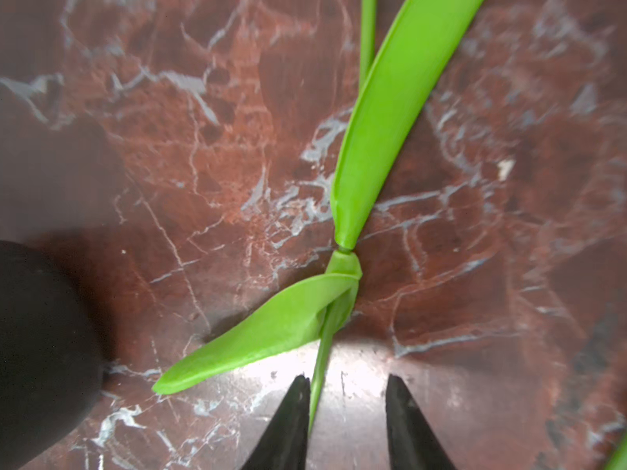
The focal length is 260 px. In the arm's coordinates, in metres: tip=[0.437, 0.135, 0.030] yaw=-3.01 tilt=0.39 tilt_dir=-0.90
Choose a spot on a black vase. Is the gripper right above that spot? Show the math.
Black vase: pixel (39, 351)
Going straight down, the gripper lands at: (350, 357)
Gap right in the picture ≈ -0.128 m
Gap up in the picture ≈ 0.003 m
Picture right, in the arm's axes = (cos(yaw), sin(yaw)) = (cos(-3.01), sin(-3.01)) = (-0.991, -0.131)
Picture up, in the arm's axes = (-sin(yaw), cos(yaw)) = (0.131, -0.991)
Move = gap right × picture right + gap up × picture up = -0.128 × (-0.991, -0.131) + 0.003 × (0.131, -0.991) = (0.127, 0.014) m
New position = tip + move = (0.437, 0.135) + (0.127, 0.014) = (0.564, 0.149) m
Length of the move = √(0.127² + 0.014²) = 0.128 m
Lined up (within 0.02 m)? 0.128 ≥ 0.02, so no
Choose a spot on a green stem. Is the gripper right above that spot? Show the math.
Green stem: pixel (368, 23)
Going straight down, the gripper lands at: (350, 357)
Gap right in the picture ≈ 0.008 m
Gap up in the picture ≈ 0.118 m
Picture right, in the arm's axes = (cos(yaw), sin(yaw)) = (cos(-3.01), sin(-3.01)) = (-0.991, -0.131)
Picture up, in the arm's axes = (-sin(yaw), cos(yaw)) = (0.131, -0.991)
Move = gap right × picture right + gap up × picture up = 0.008 × (-0.991, -0.131) + 0.118 × (0.131, -0.991) = (0.008, -0.118) m
New position = tip + move = (0.437, 0.135) + (0.008, -0.118) = (0.445, 0.017) m
Length of the move = √(0.008² + (-0.118)²) = 0.118 m
Lined up (within 0.02 m)? 0.118 ≥ 0.02, so no
